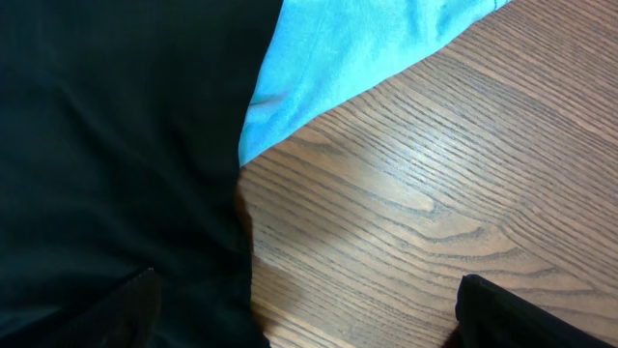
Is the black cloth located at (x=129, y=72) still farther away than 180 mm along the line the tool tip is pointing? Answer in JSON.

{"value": false}

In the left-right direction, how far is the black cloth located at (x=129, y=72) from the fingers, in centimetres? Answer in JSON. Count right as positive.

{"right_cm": -11.1}

